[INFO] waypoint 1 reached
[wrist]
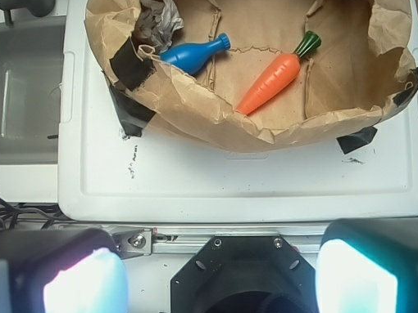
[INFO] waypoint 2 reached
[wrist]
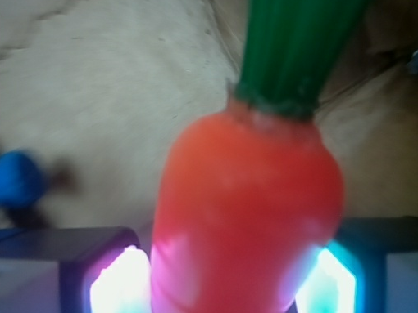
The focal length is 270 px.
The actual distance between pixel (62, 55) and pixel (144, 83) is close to 34 millimeters.
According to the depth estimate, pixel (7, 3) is 97 millimeters from the camera.
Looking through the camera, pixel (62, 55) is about 102 millimeters away.
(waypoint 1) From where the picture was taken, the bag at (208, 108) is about 168 millimeters away.
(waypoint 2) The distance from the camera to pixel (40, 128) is 105 millimeters.
